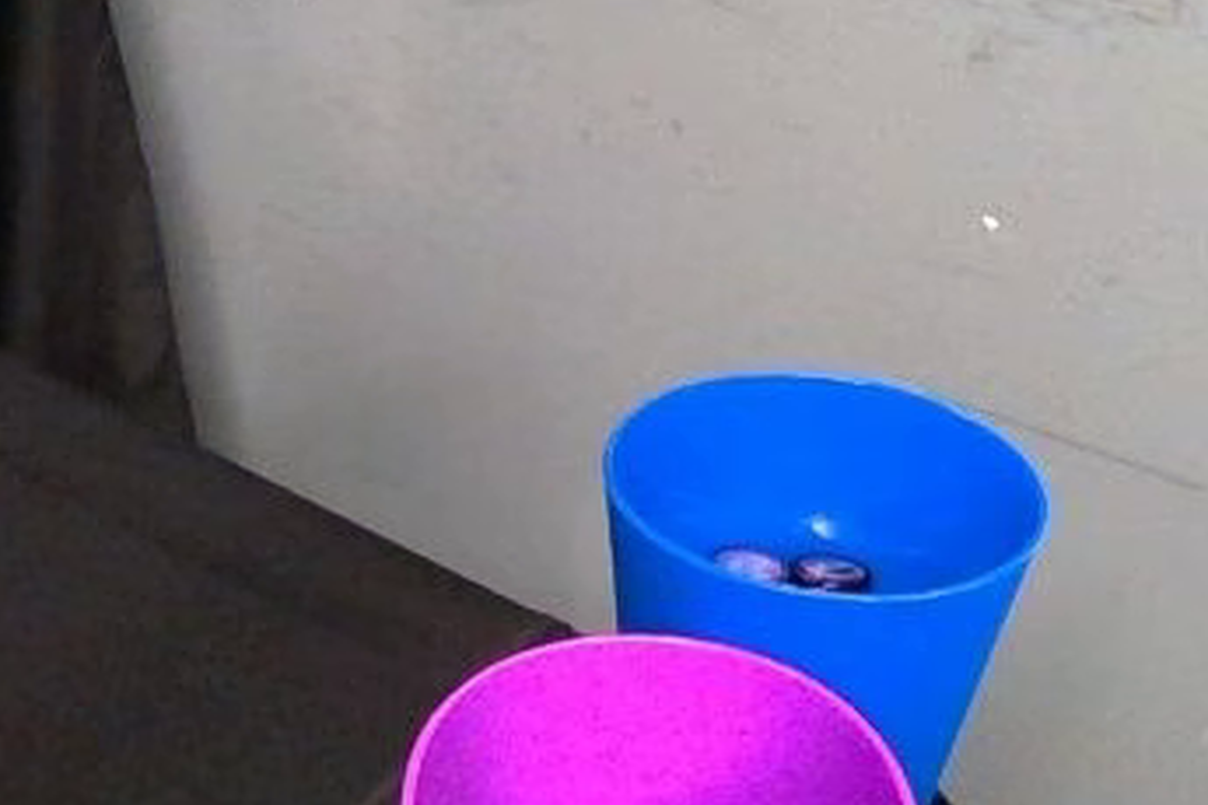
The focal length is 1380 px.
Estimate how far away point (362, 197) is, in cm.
82.3
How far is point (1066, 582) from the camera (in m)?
0.635
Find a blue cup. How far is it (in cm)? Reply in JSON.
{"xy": [782, 463], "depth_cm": 22.5}
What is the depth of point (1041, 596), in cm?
64.7
